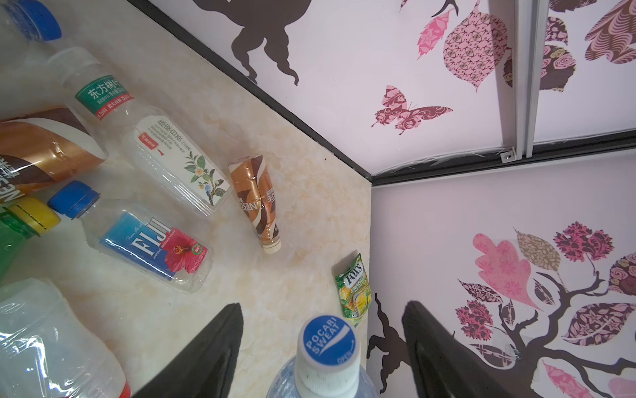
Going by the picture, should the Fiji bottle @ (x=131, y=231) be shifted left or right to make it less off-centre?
right
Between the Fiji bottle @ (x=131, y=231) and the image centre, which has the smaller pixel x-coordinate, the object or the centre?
the object
